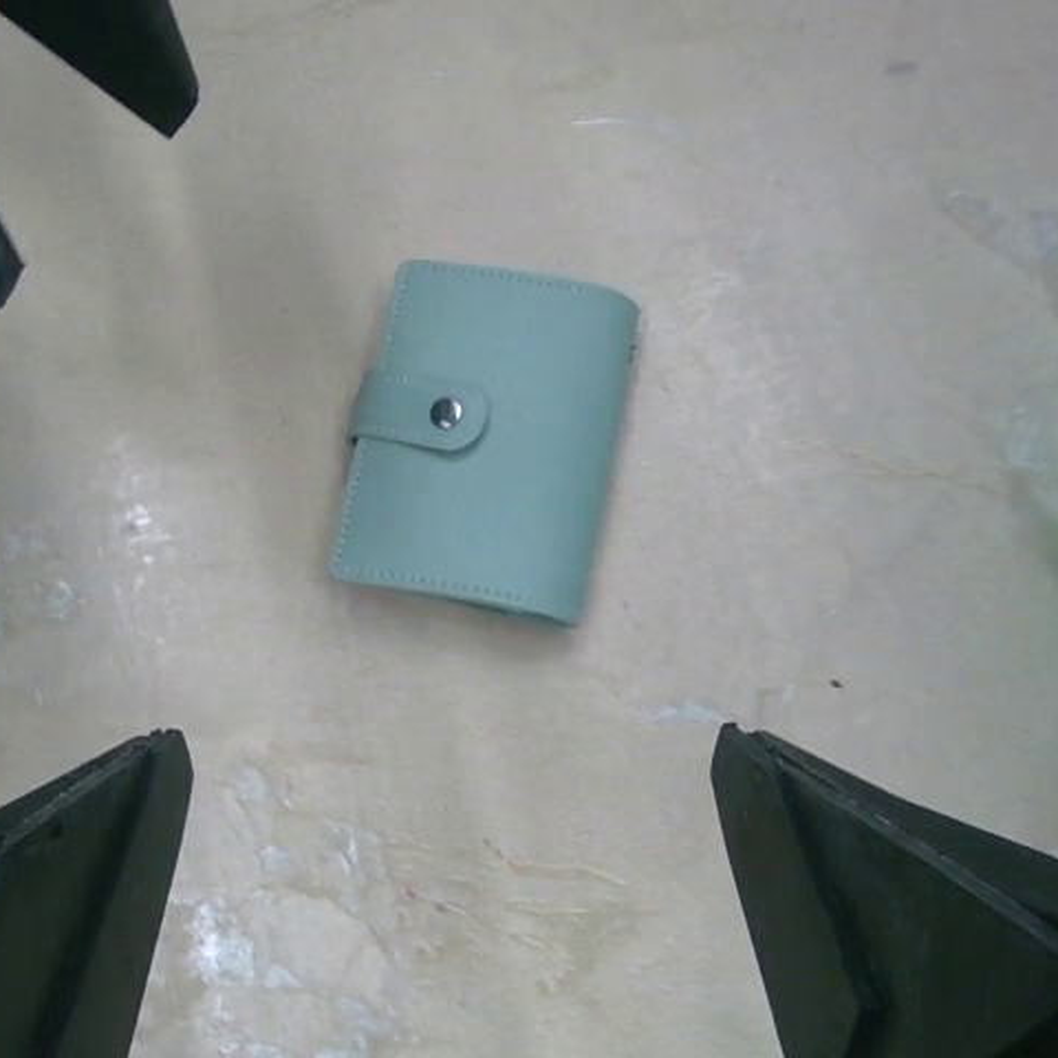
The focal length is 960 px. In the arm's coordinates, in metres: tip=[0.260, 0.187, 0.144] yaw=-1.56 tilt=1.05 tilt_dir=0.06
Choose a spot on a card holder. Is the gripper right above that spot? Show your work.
Card holder: pixel (497, 384)
Where the gripper would land: (493, 810)
Gap right in the picture ≈ 0.005 m
Gap up in the picture ≈ 0.121 m
Picture right, in the arm's axes = (cos(yaw), sin(yaw)) = (cos(-1.56), sin(-1.56)) = (0.011, -1.000)
Picture up, in the arm's axes = (-sin(yaw), cos(yaw)) = (1.000, 0.011)
Move = gap right × picture right + gap up × picture up = 0.005 × (0.011, -1.000) + 0.121 × (1.000, 0.011) = (0.121, -0.004) m
New position = tip + move = (0.260, 0.187) + (0.121, -0.004) = (0.381, 0.183) m
Distance to move = √(0.121² + (-0.004)²) = 0.121 m
Lined up (within 0.02 m)? 0.121 ≥ 0.02, so no
